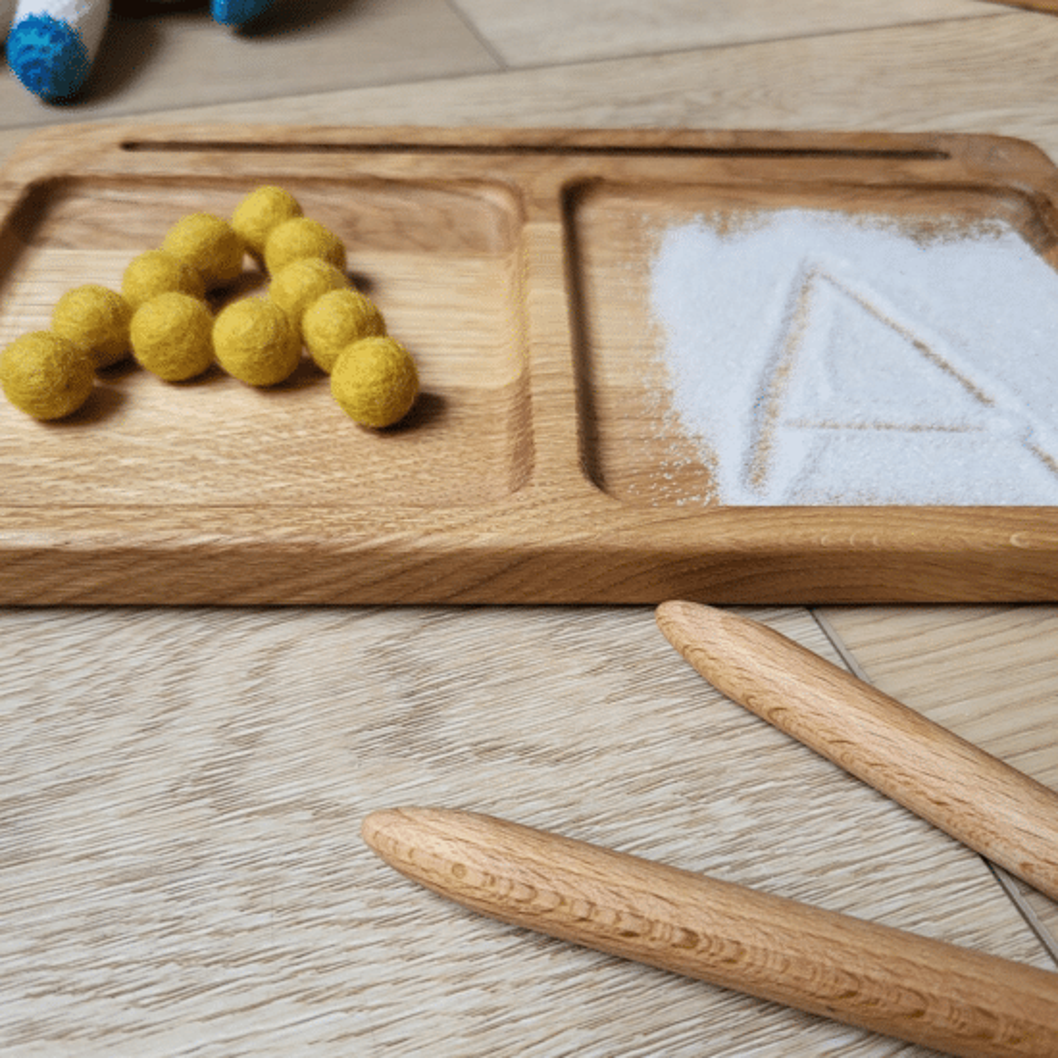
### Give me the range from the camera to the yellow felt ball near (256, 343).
roughly 35.3 cm

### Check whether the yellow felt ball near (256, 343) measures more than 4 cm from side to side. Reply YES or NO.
NO

